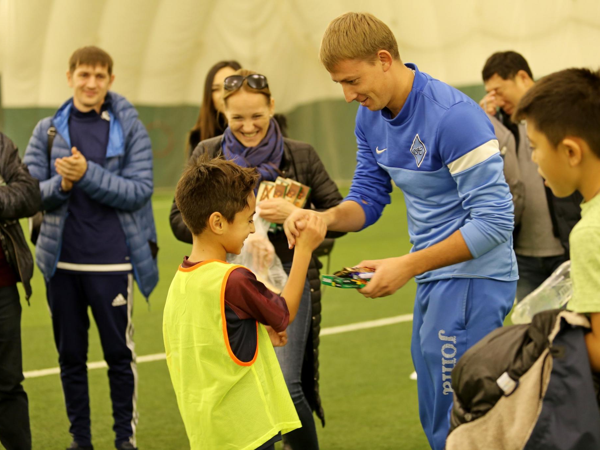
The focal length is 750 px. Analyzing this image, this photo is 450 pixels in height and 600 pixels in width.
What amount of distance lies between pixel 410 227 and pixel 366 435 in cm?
205

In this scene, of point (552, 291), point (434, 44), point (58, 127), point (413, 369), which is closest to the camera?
point (552, 291)

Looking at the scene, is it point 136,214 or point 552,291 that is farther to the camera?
point 136,214

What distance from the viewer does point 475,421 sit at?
2079mm

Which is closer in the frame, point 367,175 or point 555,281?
point 555,281

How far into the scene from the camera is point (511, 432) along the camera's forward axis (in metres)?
2.03

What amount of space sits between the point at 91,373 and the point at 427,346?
154 inches

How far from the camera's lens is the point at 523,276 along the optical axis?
210 inches

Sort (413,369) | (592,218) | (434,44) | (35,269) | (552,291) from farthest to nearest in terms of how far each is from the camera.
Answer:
1. (434,44)
2. (35,269)
3. (413,369)
4. (552,291)
5. (592,218)

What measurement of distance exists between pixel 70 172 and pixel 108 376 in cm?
128

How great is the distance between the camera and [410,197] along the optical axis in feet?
10.4

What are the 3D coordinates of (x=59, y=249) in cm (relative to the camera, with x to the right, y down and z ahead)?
(-144, 15, 451)

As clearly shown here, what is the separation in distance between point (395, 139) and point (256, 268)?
3.62 feet

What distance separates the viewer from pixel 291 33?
18269 millimetres

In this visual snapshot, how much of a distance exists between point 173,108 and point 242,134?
14482 millimetres

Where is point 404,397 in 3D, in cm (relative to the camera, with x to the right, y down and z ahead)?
(76, 125, 547)

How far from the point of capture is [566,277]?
2681 millimetres

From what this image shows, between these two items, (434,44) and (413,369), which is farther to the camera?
(434,44)

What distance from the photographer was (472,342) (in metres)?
2.96

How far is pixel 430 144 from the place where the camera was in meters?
2.91

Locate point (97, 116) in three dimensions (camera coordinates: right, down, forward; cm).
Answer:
(-128, -69, 478)

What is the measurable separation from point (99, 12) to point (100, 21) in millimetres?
193

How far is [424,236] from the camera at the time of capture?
3.11 m
